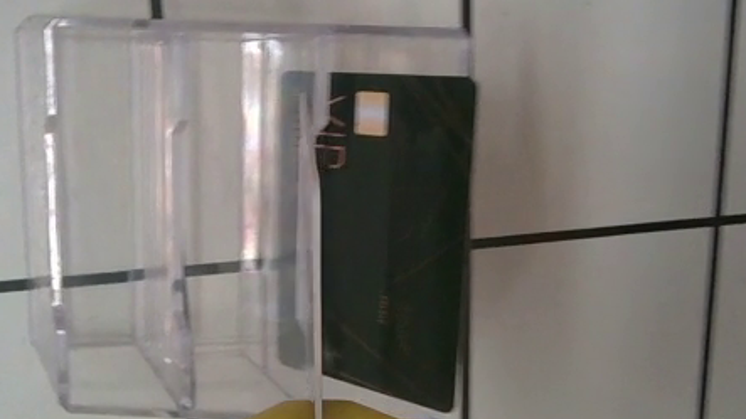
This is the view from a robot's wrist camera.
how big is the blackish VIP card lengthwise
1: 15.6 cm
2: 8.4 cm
2
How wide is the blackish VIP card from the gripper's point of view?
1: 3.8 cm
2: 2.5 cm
1
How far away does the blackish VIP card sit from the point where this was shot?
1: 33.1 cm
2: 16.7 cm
2
